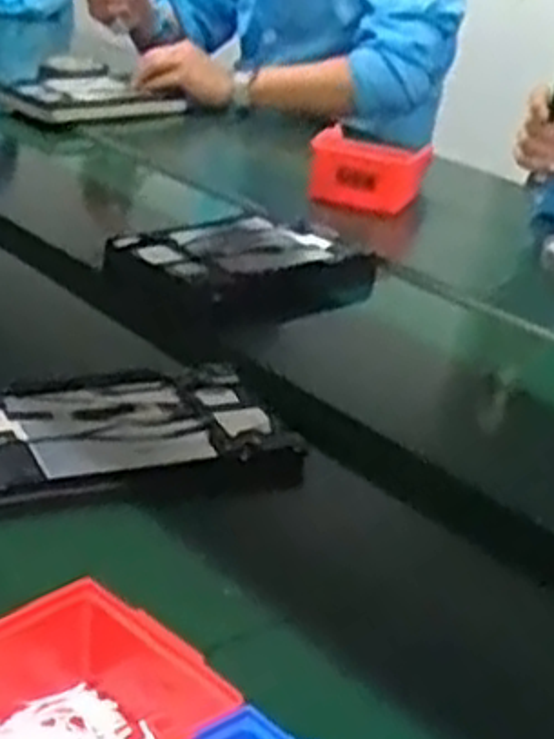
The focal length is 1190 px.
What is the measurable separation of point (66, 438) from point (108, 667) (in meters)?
0.270

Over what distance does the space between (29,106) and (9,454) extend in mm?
1029

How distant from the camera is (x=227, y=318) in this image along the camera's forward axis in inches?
46.75

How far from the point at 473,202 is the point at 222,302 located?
2.606 feet

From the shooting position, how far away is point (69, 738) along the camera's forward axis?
582 mm

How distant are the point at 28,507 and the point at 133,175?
1184 mm

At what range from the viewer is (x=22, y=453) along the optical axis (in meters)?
0.833

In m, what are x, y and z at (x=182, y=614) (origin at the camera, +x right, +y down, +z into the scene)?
(-0.057, 0.148, 0.706)

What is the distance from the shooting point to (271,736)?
1.693 feet

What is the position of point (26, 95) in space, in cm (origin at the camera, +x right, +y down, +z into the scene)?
(-36.4, -39.3, 174.8)

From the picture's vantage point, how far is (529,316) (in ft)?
4.378

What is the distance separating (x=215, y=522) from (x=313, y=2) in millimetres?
1275

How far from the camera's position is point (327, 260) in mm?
1221

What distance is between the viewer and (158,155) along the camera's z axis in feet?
6.140

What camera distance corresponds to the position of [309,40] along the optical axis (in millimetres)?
1837

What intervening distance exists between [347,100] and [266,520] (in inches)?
42.96

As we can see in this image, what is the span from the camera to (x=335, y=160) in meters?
1.386

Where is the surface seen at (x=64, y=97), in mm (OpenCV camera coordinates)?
(-305, -384, 1728)
